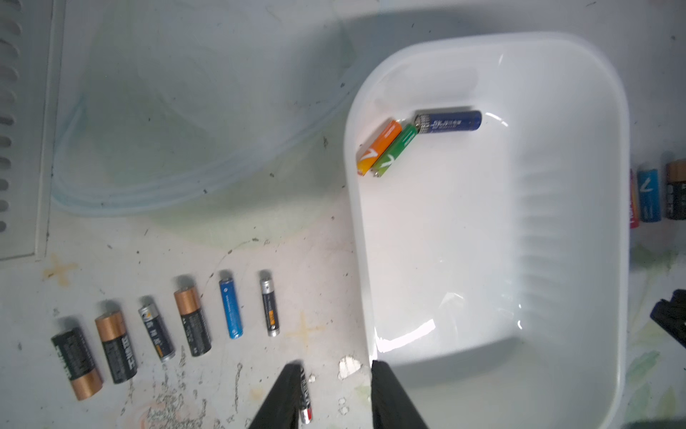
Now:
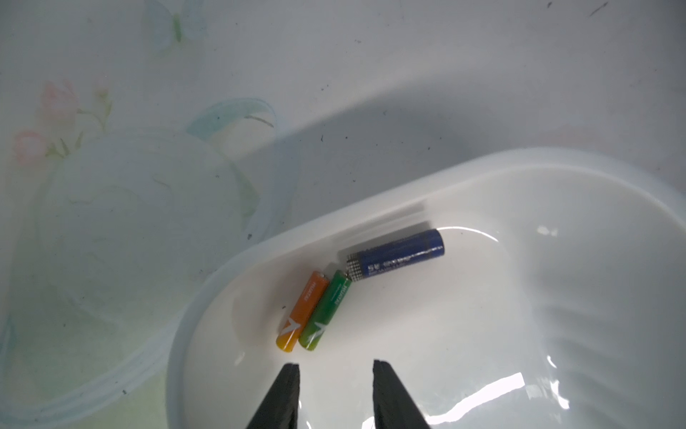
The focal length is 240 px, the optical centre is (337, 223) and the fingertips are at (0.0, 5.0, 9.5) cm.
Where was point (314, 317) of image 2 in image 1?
[388, 152]
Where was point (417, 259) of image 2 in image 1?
[463, 127]
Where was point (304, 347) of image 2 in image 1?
[374, 173]
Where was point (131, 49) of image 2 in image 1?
out of view
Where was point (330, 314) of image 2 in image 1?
[399, 151]
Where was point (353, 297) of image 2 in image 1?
[413, 147]
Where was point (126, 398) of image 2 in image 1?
[206, 197]
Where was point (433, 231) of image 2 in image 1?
[476, 111]
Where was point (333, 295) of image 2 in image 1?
[404, 138]
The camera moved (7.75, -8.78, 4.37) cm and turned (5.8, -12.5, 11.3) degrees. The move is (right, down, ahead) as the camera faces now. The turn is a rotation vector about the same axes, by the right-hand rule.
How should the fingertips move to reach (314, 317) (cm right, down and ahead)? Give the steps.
Match in image 1: (388, 152)
Lens distortion: small
With the camera's turn undone = (388, 152) rotated by (-5.8, 12.5, -11.3) degrees = (430, 160)
Disparity in y = 160 - 317 = -157 px
Pixels from centre = 160 - 223 = -63 px
Depth = (focal length * move down - pixels from centre * move ahead) / disparity = (240 * (-8.78) - (-63) * 4.37) / (-157) = (-2107.2 - (-275.31)) / (-157) = -1831.89 / (-157) = 11.7 cm
Right of the camera: about -1.1 cm
Down from the camera: about 4.3 cm
Offset = (right, down, depth) - fingertips = (-1.1, 4.3, 11.7) - (0.0, 5.0, 9.5) = (-1.1, -0.7, 2.2) cm
Would the fingertips close on that exact spot? no
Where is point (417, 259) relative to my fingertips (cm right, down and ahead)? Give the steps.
Match in image 1: (463, 127)
Lens distortion: small
With the camera's turn undone = (463, 127) rotated by (-5.8, 12.5, -11.3) degrees = (509, 113)
Disparity in y = 113 - 259 = -146 px
Pixels from centre = 113 - 223 = -110 px
Depth = (focal length * move down - pixels from centre * move ahead) / disparity = (240 * (-8.78) - (-110) * 4.37) / (-146) = (-2107.2 - (-480.7)) / (-146) = -1626.5 / (-146) = 11.1 cm
Right of the camera = (x - centre x) * depth / focal length = (417 - 337) * 11.1 / 240 = 3.7 cm
Down from the camera = (y - centre y) * depth / focal length = (259 - 223) * 11.1 / 240 = 1.7 cm
Offset = (right, down, depth) - fingertips = (3.7, 1.7, 11.1) - (0.0, 5.0, 9.5) = (3.7, -3.3, 1.6) cm
Would the fingertips close on that exact spot? no
